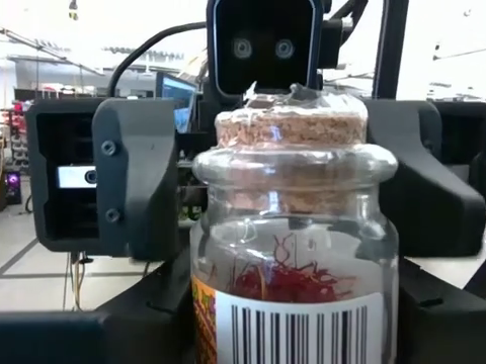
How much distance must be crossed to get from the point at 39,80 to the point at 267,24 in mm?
5440

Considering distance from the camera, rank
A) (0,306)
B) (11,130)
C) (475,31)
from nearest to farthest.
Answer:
1. (0,306)
2. (475,31)
3. (11,130)

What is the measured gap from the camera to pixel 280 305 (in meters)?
0.054

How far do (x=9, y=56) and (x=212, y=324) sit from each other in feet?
18.456

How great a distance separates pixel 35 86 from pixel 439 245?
553.2 cm

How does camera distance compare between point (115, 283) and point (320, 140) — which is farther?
point (115, 283)

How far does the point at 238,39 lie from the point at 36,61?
5426 millimetres

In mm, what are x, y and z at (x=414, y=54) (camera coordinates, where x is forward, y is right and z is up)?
(4143, 2185, 1616)

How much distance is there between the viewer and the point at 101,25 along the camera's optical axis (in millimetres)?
4474

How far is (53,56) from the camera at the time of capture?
14.826 ft

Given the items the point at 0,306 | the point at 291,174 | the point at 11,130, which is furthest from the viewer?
the point at 11,130

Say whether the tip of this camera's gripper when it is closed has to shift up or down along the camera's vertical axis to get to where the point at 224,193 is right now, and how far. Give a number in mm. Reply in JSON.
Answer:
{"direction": "up", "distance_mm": 18}

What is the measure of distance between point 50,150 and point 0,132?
218.30 inches

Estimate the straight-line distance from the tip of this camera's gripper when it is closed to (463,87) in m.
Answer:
5.399

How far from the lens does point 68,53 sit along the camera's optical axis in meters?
4.528

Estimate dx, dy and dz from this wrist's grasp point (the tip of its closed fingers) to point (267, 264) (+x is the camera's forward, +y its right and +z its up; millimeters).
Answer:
(-55, -7, 6)

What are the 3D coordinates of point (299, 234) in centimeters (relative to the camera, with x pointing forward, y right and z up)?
(5.5, 1.0, -0.9)

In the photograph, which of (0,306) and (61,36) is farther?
(61,36)

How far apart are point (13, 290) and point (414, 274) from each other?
3191mm

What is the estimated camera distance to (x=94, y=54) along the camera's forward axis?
457.4 cm

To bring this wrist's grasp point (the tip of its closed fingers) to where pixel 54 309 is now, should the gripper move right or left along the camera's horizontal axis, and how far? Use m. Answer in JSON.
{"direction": "left", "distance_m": 1.371}

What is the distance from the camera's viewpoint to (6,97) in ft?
14.770

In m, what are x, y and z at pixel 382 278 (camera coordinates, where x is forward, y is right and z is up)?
(0.058, 0.025, -0.017)

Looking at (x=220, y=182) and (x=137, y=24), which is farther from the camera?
(x=137, y=24)

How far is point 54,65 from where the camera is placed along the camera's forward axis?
4.584 metres

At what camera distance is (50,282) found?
269.0 centimetres

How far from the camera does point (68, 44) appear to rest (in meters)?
4.508
